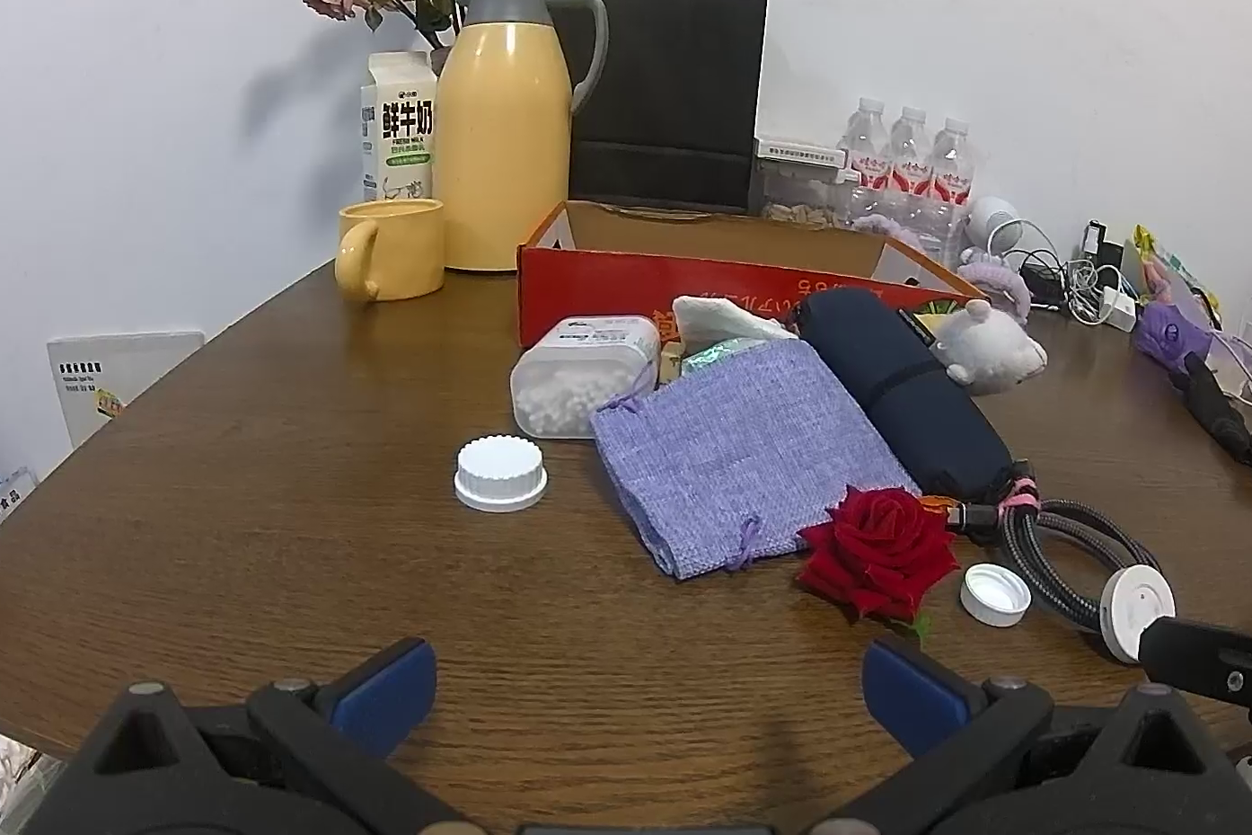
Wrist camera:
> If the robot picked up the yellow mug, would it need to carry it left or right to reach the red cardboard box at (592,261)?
right
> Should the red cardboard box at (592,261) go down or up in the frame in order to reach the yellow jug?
up
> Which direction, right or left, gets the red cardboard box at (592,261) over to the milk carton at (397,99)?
left
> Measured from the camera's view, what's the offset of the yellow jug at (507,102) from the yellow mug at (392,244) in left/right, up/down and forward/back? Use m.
right by 0.082, then up by 0.149, then forward by 0.033
